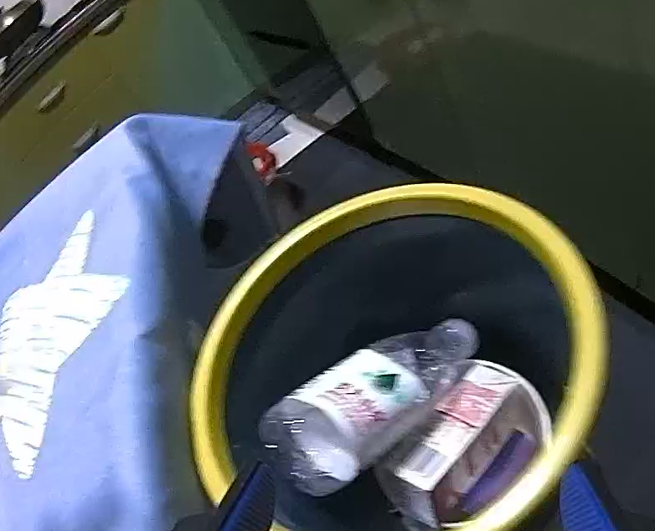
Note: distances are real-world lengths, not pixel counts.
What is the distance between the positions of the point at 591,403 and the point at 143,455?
20.9 cm

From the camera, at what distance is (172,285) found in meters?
0.34

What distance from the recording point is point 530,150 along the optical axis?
789 millimetres

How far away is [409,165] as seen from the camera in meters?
1.31

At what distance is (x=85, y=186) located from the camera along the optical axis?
17.63 inches

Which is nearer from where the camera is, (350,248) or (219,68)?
(350,248)

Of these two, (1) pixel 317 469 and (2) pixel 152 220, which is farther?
(2) pixel 152 220

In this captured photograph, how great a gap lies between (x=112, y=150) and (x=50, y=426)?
0.882 ft

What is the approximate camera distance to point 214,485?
247mm

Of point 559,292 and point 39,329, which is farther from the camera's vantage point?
point 39,329

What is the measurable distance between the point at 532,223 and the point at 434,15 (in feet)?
1.97

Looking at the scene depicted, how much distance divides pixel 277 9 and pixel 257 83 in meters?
0.69

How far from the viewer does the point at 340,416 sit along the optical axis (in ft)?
0.94

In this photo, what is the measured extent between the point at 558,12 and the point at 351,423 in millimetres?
519

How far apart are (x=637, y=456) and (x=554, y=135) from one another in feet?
1.76

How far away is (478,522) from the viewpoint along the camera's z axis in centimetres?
18.0

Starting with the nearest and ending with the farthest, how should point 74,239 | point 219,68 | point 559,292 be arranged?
point 559,292
point 74,239
point 219,68

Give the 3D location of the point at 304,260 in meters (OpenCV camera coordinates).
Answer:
(-0.015, -0.003, 0.342)

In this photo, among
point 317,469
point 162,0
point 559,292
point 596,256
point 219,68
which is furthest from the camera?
point 219,68

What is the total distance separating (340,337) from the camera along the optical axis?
0.36 meters

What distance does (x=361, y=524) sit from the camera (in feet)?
1.02

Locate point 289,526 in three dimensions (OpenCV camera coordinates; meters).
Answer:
(-0.025, 0.139, 0.253)

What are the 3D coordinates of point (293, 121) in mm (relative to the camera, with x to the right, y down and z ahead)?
(-135, -529, 1847)
